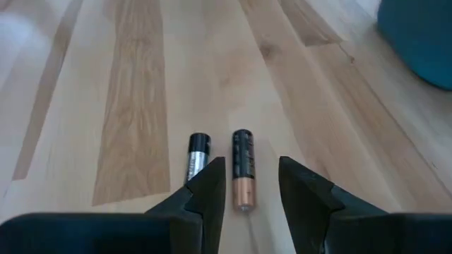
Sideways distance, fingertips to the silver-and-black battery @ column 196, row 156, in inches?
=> 1.2 in left.
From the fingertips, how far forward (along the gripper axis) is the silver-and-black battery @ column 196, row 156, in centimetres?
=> 2.8 cm.
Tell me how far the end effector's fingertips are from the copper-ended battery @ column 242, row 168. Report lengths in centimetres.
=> 2.8 cm.
